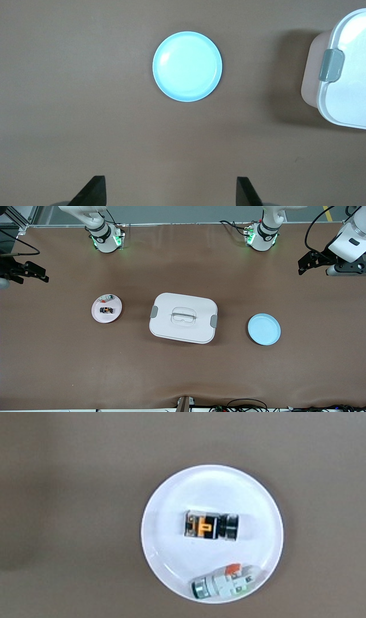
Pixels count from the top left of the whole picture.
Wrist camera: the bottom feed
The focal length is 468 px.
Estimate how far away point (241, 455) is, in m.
0.602
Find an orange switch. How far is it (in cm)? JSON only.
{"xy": [211, 525], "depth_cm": 59.1}
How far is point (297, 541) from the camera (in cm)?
62.0
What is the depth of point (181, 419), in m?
0.596
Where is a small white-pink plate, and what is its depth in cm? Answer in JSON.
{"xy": [164, 562], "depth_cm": 62.5}
